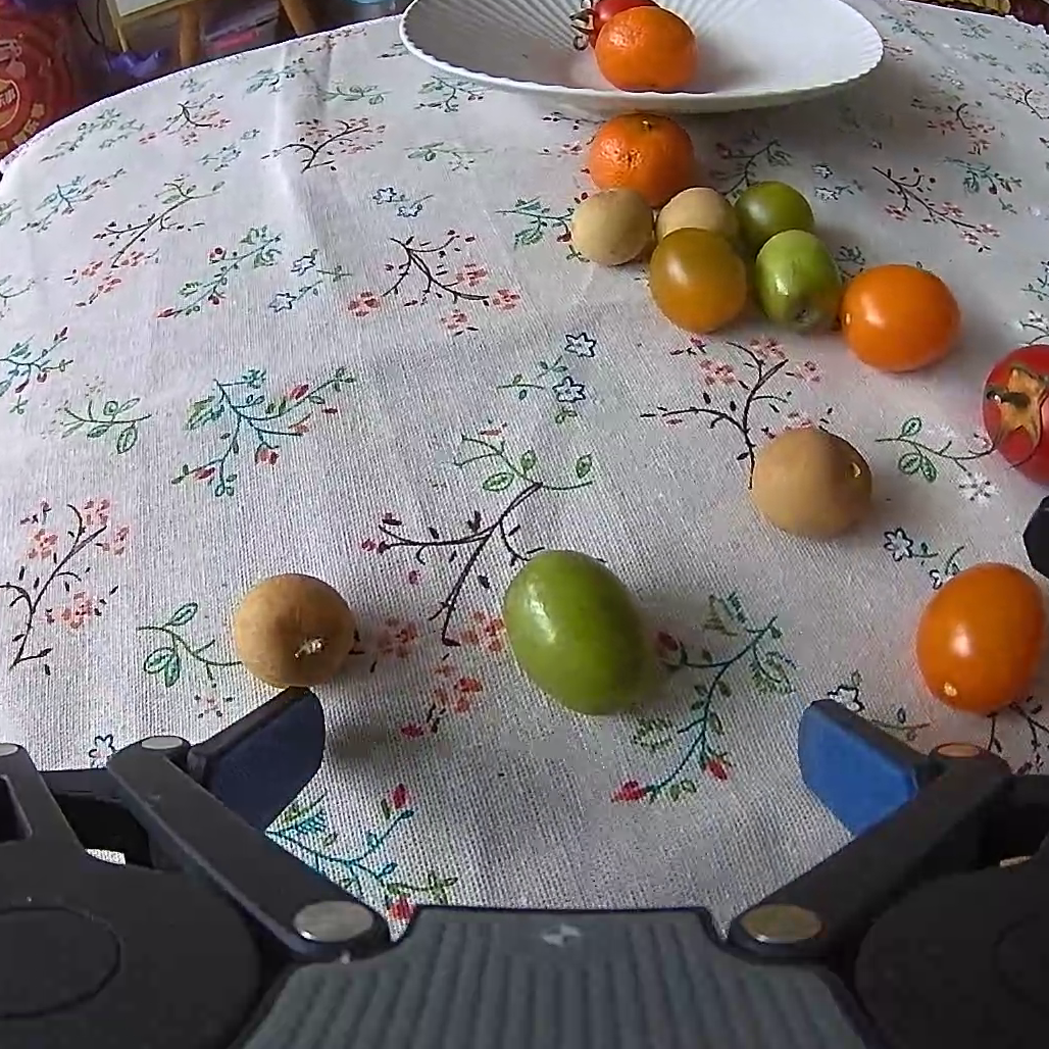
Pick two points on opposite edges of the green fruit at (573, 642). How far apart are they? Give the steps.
Physical size ≈ 2.6 cm
Edges: (533, 683), (628, 588)
Size in pixels = √((628 - 533)² + (683 - 588)²) = 134 px
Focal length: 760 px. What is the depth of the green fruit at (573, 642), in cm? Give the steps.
Depth = focal length × physical size / size in pixels = 760 × 2.6 / 134 = 14.7 cm
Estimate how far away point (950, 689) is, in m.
0.143
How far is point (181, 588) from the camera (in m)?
0.173
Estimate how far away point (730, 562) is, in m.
0.176
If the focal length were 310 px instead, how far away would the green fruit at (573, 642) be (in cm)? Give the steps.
Depth = focal length × physical size / size in pixels = 310 × 2.6 / 134 = 6.0 cm
